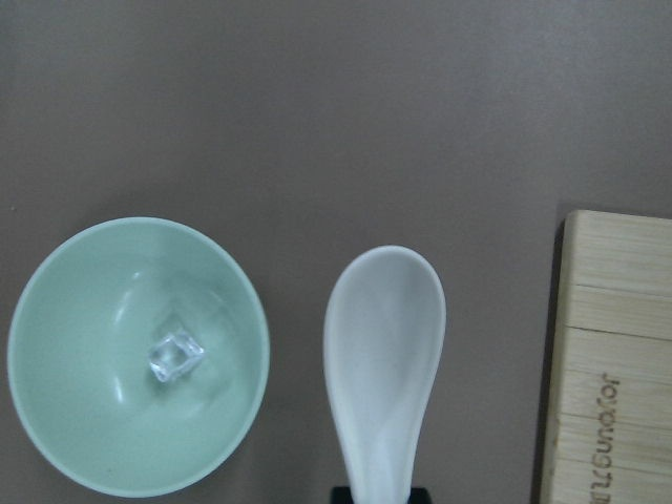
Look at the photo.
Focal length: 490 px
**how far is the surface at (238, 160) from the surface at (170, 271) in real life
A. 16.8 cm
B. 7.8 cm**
B

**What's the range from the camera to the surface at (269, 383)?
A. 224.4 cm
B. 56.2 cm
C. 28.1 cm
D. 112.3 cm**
C

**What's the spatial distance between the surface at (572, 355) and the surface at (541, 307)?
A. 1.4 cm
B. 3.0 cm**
B

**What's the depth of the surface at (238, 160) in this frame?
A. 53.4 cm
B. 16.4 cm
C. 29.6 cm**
C

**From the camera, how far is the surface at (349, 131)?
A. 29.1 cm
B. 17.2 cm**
A

